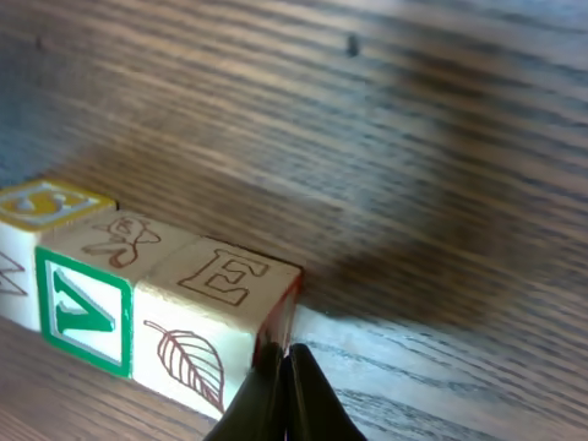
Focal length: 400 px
Distance of the end block @ (31, 205) from the lens? 10.8 cm
Which sits closer to the camera, the point at (238, 77) or the point at (74, 393), in this frame? The point at (238, 77)
is the point at (254, 271) closer than 13 cm to the camera Yes
Is the separation between the point at (205, 94) and the camera under 7 cm? No
